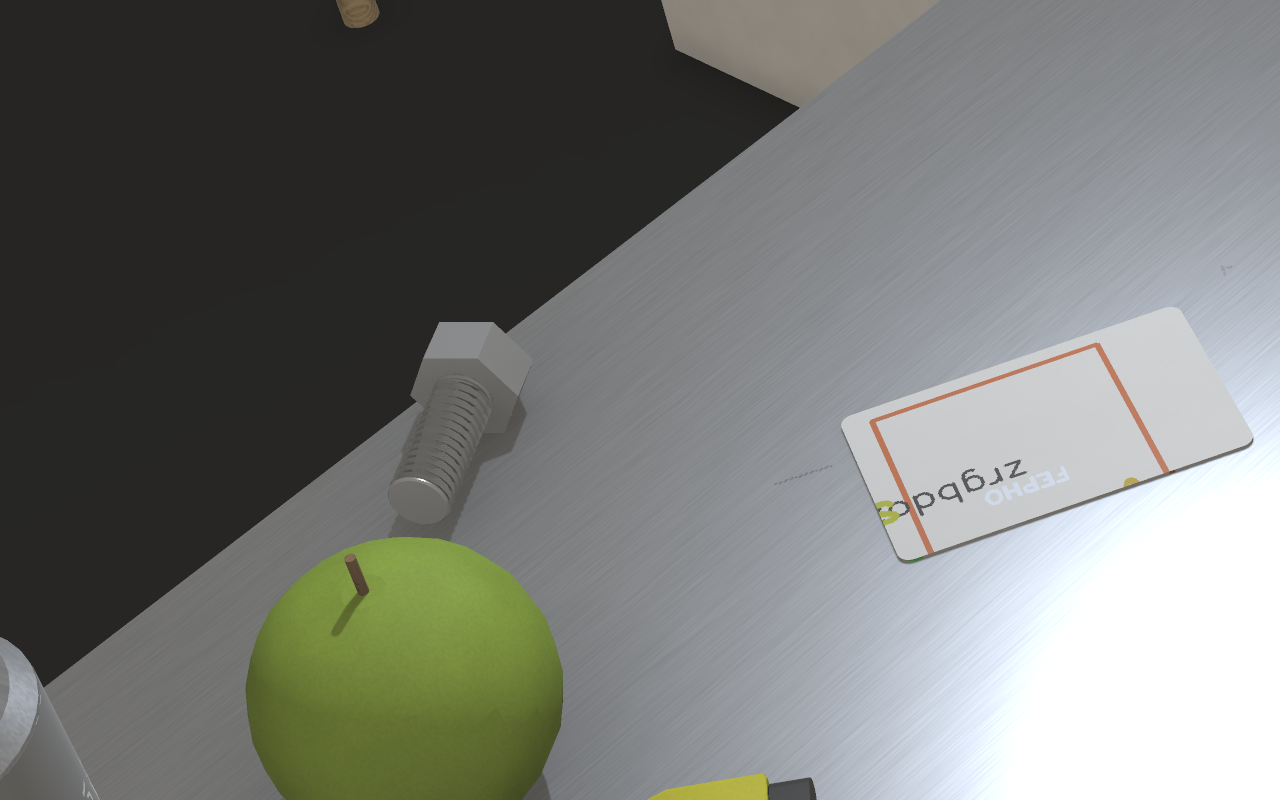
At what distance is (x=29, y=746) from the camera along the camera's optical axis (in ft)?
2.10

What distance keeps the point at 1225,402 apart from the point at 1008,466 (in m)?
0.05

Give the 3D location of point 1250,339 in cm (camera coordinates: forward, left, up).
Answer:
(83.3, -14.4, 1.4)

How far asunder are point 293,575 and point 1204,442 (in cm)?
21.9

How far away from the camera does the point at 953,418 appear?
0.84m

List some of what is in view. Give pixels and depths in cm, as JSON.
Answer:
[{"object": "card", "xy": [1043, 433], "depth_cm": 82.5}]

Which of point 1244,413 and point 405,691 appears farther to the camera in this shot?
point 1244,413

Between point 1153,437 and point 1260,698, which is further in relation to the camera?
point 1153,437

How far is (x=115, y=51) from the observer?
271.3cm

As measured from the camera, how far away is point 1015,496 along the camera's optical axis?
0.81 meters

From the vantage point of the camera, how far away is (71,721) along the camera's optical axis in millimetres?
832

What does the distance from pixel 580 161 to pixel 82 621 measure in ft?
1.62

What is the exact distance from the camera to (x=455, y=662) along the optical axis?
0.74 meters

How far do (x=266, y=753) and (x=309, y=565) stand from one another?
0.11 meters

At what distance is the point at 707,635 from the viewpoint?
803 mm

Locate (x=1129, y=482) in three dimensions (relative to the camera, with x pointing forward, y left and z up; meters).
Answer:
(0.806, -0.112, -0.019)

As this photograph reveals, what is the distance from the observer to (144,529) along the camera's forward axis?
89.90 inches
